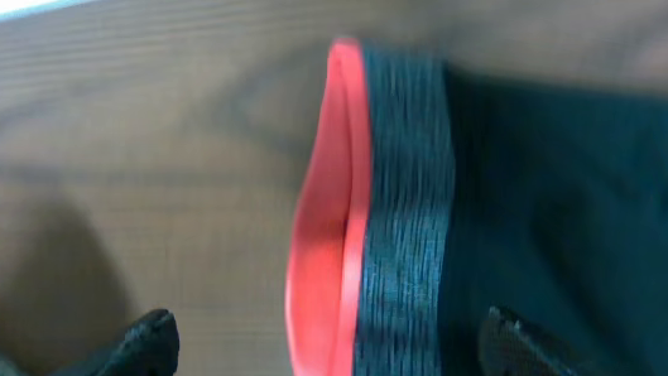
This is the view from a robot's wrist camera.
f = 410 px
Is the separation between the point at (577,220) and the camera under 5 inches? no
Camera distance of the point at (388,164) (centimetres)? 20.0 centimetres
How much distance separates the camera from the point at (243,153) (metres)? 0.230 metres
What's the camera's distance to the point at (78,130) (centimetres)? 25.6 centimetres
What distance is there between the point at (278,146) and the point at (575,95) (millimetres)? 152 millimetres
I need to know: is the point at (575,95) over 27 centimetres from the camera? no
